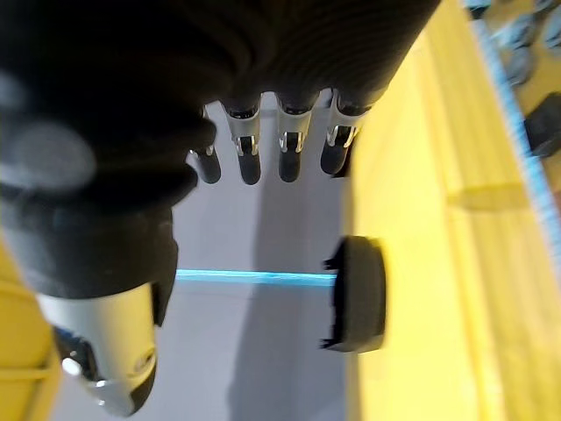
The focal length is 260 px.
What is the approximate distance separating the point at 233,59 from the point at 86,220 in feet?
0.141

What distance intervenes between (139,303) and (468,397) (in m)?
0.220

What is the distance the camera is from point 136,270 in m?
0.067

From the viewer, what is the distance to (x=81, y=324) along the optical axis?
7.0 cm

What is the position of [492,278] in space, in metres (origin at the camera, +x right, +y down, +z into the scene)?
(0.153, 0.040, 0.184)

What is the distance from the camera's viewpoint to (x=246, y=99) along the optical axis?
8.8 centimetres

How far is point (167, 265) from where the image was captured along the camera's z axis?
0.253ft

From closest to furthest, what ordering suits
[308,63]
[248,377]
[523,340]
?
[308,63] → [523,340] → [248,377]

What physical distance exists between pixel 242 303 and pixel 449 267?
2.494 ft

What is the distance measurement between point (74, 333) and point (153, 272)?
29 millimetres

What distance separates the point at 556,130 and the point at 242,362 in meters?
0.943

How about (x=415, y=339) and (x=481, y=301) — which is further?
(x=415, y=339)

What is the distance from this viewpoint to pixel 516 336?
16.7 centimetres

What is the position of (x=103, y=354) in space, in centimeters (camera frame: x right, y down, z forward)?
(-5.2, 4.1, 8.1)

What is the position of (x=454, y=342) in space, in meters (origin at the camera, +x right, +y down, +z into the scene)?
(0.136, 0.091, 0.199)

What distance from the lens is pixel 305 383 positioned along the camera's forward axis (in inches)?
30.06

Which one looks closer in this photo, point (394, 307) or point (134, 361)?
point (134, 361)

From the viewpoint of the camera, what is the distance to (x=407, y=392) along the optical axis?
0.908ft

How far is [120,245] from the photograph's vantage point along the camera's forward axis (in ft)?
0.195

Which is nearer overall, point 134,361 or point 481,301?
point 134,361

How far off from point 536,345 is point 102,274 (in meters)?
0.239

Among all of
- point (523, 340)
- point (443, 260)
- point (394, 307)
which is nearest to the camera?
point (523, 340)

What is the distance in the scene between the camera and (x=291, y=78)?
0.068 meters
